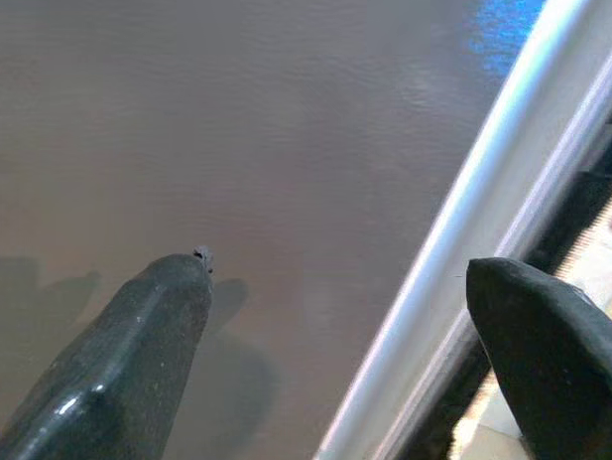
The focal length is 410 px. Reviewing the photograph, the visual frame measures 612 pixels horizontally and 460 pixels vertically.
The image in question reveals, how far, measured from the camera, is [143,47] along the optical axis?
0.17 metres

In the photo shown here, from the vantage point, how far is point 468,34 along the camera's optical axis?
0.566 ft

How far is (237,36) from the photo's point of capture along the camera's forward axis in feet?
0.56

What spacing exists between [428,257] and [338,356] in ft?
0.26

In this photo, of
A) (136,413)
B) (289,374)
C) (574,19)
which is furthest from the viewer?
(289,374)

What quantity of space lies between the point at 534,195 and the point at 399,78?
3.61 inches

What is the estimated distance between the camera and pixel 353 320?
228mm

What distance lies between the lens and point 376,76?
178 millimetres

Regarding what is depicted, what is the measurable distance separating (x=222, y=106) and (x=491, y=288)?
0.458 feet

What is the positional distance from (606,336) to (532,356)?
1.4 cm

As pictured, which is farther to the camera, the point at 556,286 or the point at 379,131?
the point at 379,131

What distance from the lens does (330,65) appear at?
0.18 meters

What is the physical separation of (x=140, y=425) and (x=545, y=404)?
68 millimetres

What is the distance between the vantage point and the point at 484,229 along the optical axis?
0.21m

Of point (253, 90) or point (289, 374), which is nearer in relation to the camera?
point (253, 90)

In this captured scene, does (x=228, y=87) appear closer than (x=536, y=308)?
No

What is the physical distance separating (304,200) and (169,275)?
0.12 metres

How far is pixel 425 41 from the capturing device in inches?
6.80

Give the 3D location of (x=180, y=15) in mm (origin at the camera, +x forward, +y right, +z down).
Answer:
(169, -53, -90)

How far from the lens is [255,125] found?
0.18m

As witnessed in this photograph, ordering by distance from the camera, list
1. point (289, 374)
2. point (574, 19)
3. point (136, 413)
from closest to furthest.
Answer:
point (136, 413), point (574, 19), point (289, 374)

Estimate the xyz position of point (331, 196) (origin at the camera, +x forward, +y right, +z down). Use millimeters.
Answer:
(198, 13, -16)

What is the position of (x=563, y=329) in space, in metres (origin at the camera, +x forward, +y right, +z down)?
(0.066, 0.042, 0.016)
